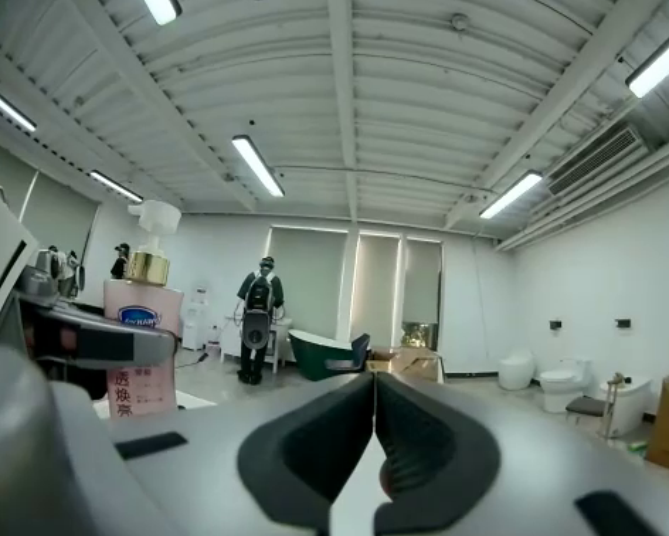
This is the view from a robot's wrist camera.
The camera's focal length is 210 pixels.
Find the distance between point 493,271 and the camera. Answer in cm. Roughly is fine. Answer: The depth is 362 cm.
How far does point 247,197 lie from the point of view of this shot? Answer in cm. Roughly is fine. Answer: It's 385 cm away.
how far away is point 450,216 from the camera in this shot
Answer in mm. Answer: It's roughly 3438 mm from the lens.
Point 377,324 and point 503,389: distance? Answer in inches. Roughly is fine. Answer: Looks like 99 in.
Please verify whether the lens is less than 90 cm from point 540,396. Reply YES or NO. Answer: NO
